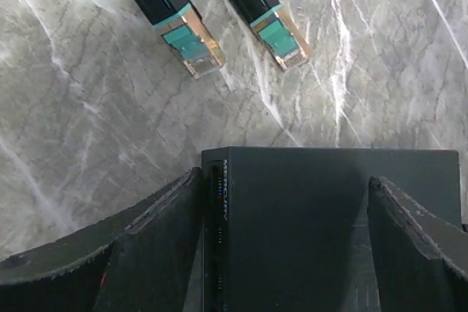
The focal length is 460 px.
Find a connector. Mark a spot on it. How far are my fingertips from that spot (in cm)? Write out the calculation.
Where the fingertips would meet: pixel (283, 184), depth ≈ 14.9 cm
Connector: pixel (168, 8), depth ≈ 13.7 cm
Forward = object depth - fingertip depth = 13.7 - 14.9 = -1.2 cm
Right of the fingertips ≈ -3.5 cm
Down from the fingertips ≈ -5.5 cm
Total distance = √(forward² + right² + down²) = √((-1.2)² + (-3.5)² + (-5.5)²) = 6.6 cm
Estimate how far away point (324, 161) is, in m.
0.149
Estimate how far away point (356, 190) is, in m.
0.155
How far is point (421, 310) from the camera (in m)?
0.084
